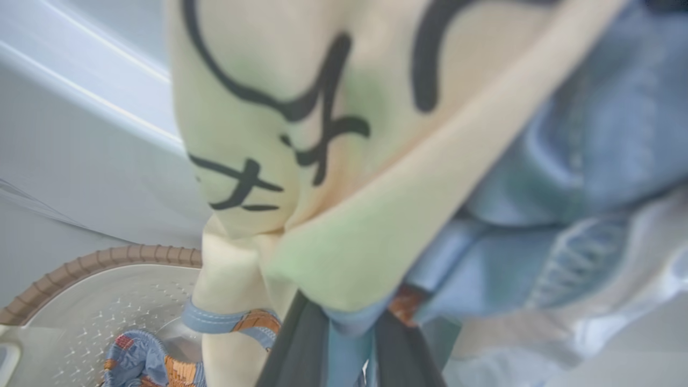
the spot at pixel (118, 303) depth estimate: 8.2 in
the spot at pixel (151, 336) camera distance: 8.4 in
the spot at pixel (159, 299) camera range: 8.6 in
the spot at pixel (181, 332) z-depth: 9.0 in
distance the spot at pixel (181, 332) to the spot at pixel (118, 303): 2.2 in
